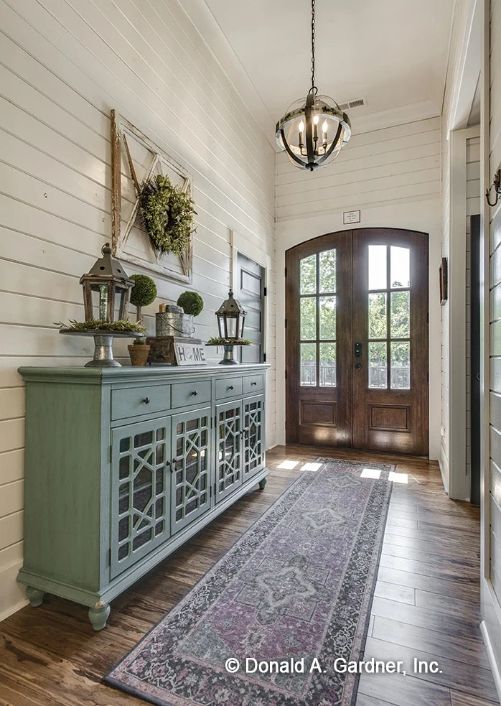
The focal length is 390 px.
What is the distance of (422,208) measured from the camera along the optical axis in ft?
13.9

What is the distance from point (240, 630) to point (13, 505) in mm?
1070

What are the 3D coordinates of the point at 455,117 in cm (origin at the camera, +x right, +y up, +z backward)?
(155, 178, -294)

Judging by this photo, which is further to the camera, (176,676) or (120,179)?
(120,179)

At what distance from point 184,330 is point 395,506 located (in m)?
1.96

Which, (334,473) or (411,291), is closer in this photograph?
(334,473)

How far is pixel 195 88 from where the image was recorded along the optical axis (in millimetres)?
3092

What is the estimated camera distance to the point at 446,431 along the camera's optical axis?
3.39 meters

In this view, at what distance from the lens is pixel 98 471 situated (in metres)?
1.53

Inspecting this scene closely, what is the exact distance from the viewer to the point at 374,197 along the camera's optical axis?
4449 millimetres

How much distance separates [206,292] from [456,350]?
2.07 m

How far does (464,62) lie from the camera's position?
2.36m

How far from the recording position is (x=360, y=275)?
14.7 ft

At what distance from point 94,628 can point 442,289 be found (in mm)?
3426

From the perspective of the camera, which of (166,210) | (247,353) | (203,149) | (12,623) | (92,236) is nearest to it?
(12,623)

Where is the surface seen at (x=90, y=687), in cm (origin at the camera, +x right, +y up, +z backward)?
(-53, -110, -127)

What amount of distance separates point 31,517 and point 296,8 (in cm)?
379

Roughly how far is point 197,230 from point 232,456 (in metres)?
1.77

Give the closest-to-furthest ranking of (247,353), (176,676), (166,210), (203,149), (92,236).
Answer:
(176,676) → (92,236) → (166,210) → (203,149) → (247,353)

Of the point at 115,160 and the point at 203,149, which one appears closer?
the point at 115,160

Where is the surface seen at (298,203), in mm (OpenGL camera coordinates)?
(603, 1857, -4828)

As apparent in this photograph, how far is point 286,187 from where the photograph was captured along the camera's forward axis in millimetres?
4887

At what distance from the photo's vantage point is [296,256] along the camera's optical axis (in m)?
4.84
